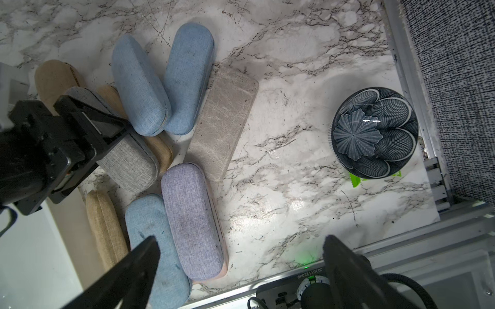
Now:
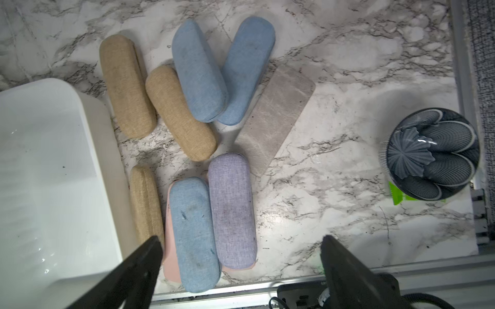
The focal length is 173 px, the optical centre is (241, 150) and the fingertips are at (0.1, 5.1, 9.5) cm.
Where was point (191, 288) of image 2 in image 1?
[160, 308]
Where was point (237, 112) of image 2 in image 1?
[186, 121]
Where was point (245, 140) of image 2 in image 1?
[197, 148]
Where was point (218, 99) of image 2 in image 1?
[157, 111]
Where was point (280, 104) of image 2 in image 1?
[227, 106]
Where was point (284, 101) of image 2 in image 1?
[229, 103]
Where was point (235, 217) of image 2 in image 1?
[193, 227]
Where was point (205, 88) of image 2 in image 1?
[143, 102]
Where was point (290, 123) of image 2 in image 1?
[239, 124]
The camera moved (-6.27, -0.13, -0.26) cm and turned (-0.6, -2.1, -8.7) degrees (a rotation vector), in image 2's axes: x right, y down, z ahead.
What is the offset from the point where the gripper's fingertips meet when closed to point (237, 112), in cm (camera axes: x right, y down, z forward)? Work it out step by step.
Match in image 1: (186, 121)
Lens distortion: small
Without the rotation = (186, 121) rotated by (0.6, 2.1, 8.7) degrees = (198, 112)
Disparity in x = 198 - 237 = -39 px
Pixels from centre = 198 - 241 = -43 px
Depth = (focal length * move right - pixels from centre * move ahead) / disparity = (173 * (-6.27) - (-43) * (-0.26)) / (-39) = (-1084.71 - 11.18) / (-39) = -1095.89 / (-39) = 28.1 cm
Right of the camera: about -0.6 cm
Down from the camera: about -5.8 cm
Offset = (right, down, depth) - fingertips = (-0.6, -5.8, 28.1) - (0.1, 5.1, 9.5) = (-0.7, -10.9, 18.6) cm
Is that point where the fingertips would close? no
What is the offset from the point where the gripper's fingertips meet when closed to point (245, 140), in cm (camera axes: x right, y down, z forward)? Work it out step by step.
Match in image 1: (197, 148)
Lens distortion: small
Without the rotation = (197, 148) rotated by (0.6, 2.1, 8.7) degrees = (205, 140)
Disparity in x = 205 - 245 = -40 px
Pixels from centre = 205 - 241 = -36 px
Depth = (focal length * move right - pixels from centre * move ahead) / disparity = (173 * (-6.27) - (-36) * (-0.26)) / (-40) = (-1084.71 - 9.36) / (-40) = -1094.07 / (-40) = 27.4 cm
Right of the camera = (x - centre x) * depth / focal length = (245 - 241) * 27.4 / 173 = 0.6 cm
Down from the camera = (y - centre y) * depth / focal length = (140 - 150) * 27.4 / 173 = -1.6 cm
Offset = (right, down, depth) - fingertips = (0.6, -1.6, 27.4) - (0.1, 5.1, 9.5) = (0.5, -6.7, 17.9) cm
Is that point where the fingertips would close? no
